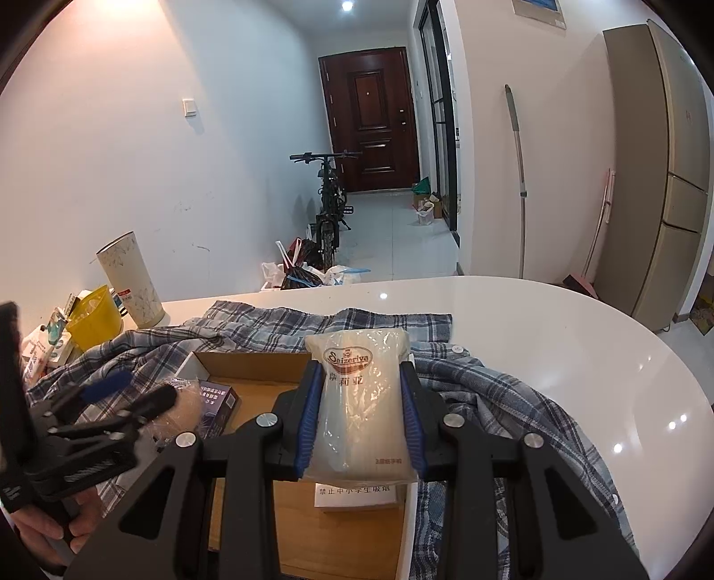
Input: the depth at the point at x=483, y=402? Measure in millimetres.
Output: 197 millimeters
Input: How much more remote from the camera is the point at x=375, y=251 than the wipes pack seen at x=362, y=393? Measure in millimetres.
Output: 2106 millimeters
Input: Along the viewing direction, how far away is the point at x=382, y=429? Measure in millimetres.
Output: 99 millimeters
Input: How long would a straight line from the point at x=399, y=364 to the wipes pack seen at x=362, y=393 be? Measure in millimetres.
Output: 21 millimeters
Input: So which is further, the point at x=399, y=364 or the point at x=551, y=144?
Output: The point at x=551, y=144
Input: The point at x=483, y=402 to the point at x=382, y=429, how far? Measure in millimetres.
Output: 141 millimeters
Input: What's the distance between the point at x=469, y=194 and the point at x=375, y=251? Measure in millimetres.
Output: 1029 millimeters
